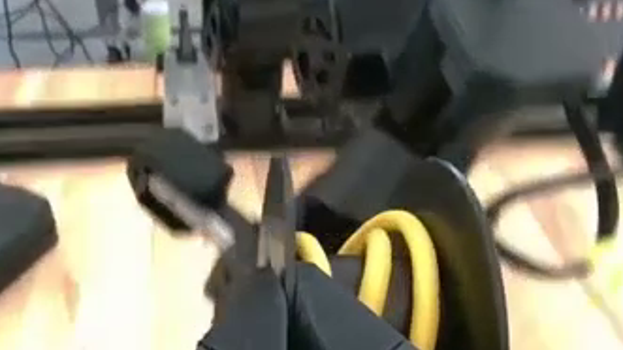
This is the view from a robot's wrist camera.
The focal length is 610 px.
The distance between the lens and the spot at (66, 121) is 56.3 cm.
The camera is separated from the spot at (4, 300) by 40.9 cm.
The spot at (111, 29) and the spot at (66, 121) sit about 166.7 cm from each other.
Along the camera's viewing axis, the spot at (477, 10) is 25.0 cm out.
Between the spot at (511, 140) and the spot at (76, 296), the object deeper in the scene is the spot at (511, 140).
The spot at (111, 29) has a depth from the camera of 209.3 cm.
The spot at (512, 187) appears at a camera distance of 55.9 cm.
